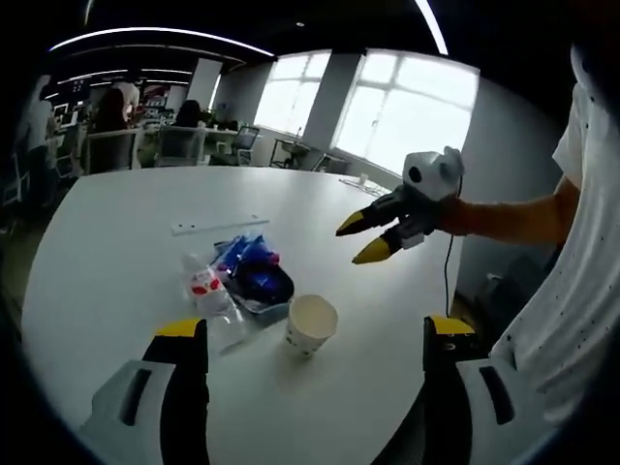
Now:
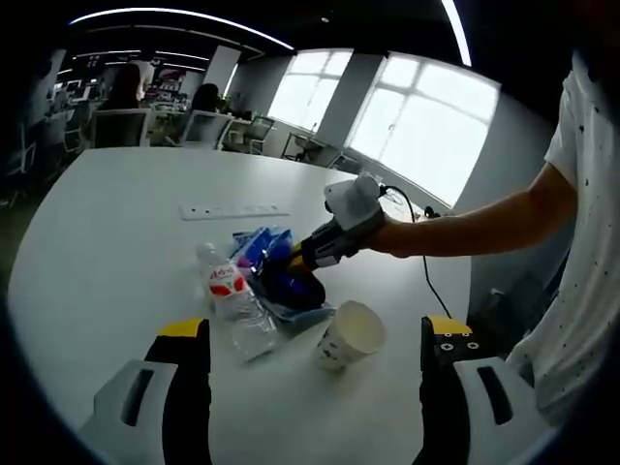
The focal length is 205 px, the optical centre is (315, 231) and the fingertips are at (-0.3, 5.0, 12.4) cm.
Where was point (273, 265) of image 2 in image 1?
[247, 267]
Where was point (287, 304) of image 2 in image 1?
[259, 299]
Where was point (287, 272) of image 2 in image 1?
[259, 272]
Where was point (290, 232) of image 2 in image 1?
[262, 238]
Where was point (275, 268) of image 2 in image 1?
[248, 269]
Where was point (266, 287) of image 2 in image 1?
[241, 286]
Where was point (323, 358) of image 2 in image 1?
[287, 345]
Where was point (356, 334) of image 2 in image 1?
[308, 322]
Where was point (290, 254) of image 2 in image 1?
[262, 256]
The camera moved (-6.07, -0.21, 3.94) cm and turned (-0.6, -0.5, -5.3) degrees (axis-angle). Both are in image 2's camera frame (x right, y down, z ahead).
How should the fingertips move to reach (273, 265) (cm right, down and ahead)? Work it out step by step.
In image 1: (247, 267)
Lens distortion: too large to triangulate
Estimated depth ≈ 31.0 cm
Right of the camera ≈ -6.5 cm
Down from the camera ≈ 5.3 cm
From the fingertips = (right, down, depth) - fingertips = (-6.5, 5.3, 31.0) - (-0.3, 5.0, 12.4) = (-6.2, 0.3, 18.6) cm
Between the fingers? no
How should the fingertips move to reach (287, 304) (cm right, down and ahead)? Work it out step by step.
In image 1: (259, 299)
Lens distortion: too large to triangulate
Estimated depth ≈ 27.3 cm
Right of the camera ≈ -4.0 cm
Down from the camera ≈ 10.3 cm
From the fingertips = (right, down, depth) - fingertips = (-4.0, 10.3, 27.3) - (-0.3, 5.0, 12.4) = (-3.7, 5.3, 14.9) cm
Between the fingers? no
